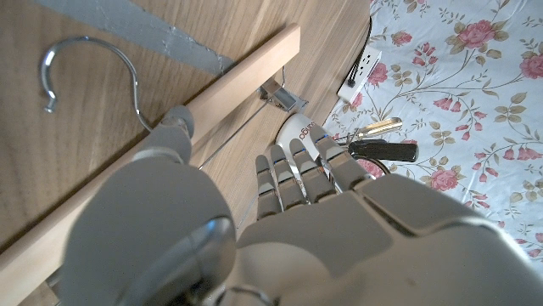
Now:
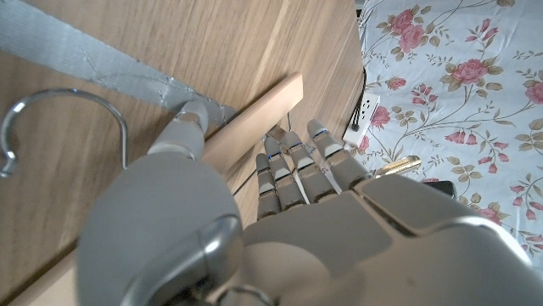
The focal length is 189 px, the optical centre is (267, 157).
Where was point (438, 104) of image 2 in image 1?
[436, 66]
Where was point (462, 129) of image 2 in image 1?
[451, 96]
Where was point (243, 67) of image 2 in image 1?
[242, 16]
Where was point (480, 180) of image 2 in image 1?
[452, 145]
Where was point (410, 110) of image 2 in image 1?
[408, 71]
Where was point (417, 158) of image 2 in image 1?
[400, 120]
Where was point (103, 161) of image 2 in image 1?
[118, 103]
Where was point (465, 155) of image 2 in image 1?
[446, 121]
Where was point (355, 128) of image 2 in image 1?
[351, 84]
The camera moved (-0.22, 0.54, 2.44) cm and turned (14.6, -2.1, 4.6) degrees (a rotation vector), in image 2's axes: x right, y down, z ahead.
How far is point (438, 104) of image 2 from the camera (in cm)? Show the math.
In image 1: (436, 66)
Lens distortion: small, but non-square pixels can throw off triangulation
Depth by eye: about 49.5 cm
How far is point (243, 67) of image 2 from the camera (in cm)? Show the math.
In image 1: (242, 16)
Lens distortion: small, but non-square pixels can throw off triangulation
Depth by eye: about 15.9 cm
